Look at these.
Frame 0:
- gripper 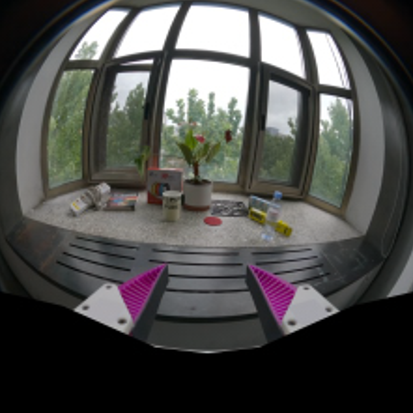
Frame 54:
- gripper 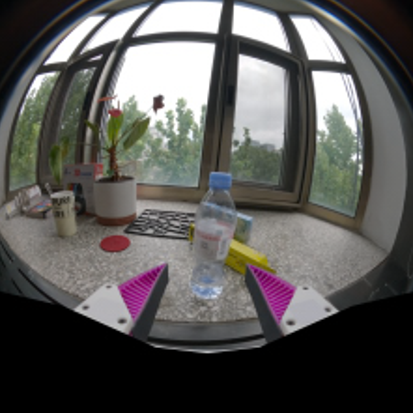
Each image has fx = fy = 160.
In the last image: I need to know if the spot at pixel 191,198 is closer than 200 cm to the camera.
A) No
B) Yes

B) Yes

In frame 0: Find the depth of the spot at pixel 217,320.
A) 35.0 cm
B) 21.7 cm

A) 35.0 cm

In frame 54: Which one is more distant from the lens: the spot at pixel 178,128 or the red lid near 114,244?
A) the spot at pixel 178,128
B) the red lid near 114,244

A) the spot at pixel 178,128

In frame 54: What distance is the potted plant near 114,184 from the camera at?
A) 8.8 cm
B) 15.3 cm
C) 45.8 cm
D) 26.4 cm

C) 45.8 cm

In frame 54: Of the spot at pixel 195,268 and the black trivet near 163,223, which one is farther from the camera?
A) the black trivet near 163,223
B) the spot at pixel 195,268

A) the black trivet near 163,223

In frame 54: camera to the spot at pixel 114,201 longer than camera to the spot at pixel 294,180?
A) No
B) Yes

A) No

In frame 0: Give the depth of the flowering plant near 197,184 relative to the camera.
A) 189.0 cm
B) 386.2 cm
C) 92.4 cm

C) 92.4 cm

